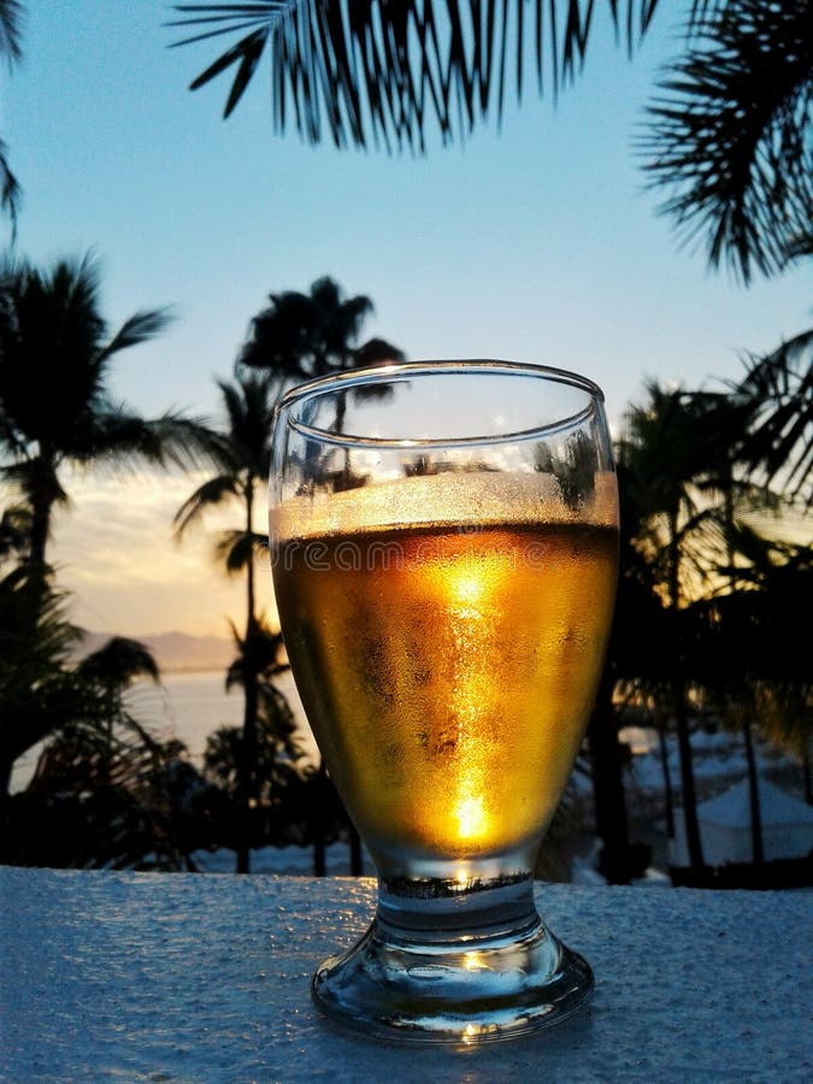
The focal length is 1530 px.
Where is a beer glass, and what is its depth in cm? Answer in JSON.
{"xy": [448, 664], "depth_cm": 33.0}
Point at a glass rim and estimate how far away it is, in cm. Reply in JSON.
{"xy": [432, 370], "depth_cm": 36.3}
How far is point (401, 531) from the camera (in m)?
0.337
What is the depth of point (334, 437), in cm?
35.5
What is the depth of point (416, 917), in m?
0.327
